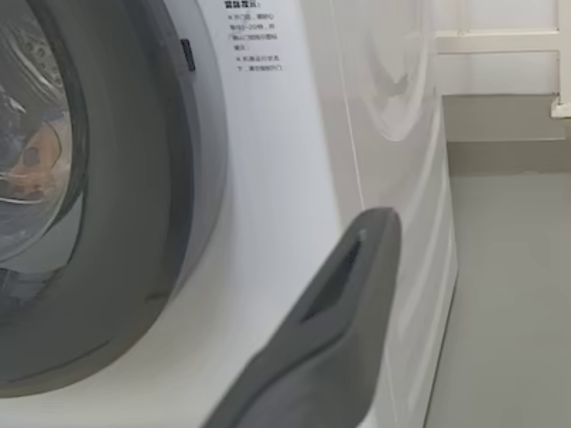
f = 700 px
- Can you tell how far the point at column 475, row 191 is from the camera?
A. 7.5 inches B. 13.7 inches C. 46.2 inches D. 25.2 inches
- C
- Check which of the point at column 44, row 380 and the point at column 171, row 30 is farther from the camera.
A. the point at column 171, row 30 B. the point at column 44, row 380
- B
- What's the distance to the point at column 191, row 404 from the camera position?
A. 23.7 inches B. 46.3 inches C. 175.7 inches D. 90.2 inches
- A
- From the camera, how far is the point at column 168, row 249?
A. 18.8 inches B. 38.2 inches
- A
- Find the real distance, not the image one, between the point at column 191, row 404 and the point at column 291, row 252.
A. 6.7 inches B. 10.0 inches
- A
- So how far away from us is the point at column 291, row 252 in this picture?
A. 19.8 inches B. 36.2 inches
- A
